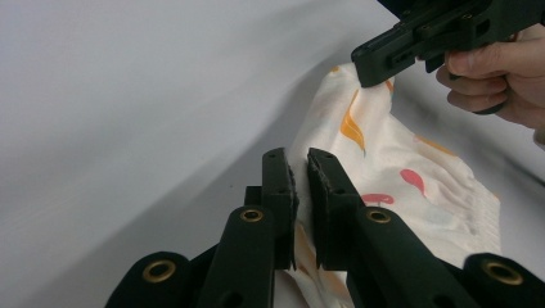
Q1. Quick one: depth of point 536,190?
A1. 0.292 m from the camera.

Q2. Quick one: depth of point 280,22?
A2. 0.254 m from the camera.

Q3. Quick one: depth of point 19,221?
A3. 0.099 m from the camera.

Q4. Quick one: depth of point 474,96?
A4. 0.226 m from the camera.

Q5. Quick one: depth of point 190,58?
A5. 0.183 m from the camera.

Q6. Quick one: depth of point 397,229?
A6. 0.066 m from the camera.

